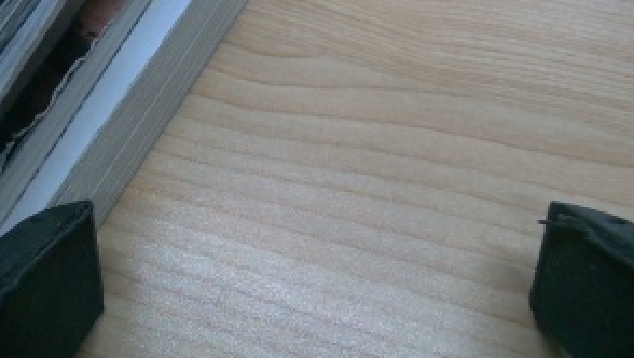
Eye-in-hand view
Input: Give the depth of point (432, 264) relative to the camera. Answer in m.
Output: 0.104 m
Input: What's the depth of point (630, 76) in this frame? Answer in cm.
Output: 13.3 cm
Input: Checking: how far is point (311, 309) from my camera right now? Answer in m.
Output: 0.097 m
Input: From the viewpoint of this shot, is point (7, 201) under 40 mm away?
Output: no
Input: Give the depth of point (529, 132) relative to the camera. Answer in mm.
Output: 122 mm
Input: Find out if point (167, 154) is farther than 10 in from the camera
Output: no
